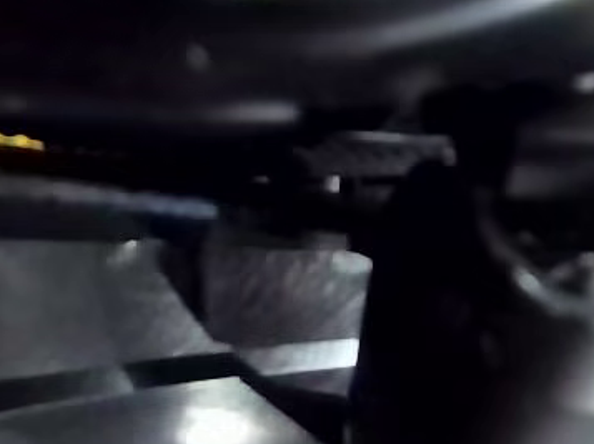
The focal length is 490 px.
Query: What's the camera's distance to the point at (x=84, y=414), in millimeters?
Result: Depth: 90 mm.
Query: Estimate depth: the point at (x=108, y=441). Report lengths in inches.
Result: About 3.7 in from the camera.
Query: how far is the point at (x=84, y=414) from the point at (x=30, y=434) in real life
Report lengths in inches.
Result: About 0.4 in apart.
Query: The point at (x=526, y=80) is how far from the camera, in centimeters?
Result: Depth: 5.4 cm.
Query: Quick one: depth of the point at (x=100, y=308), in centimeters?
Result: The camera is 8.3 cm from the point at (x=100, y=308).
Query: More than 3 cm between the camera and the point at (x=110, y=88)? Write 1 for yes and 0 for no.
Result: 1
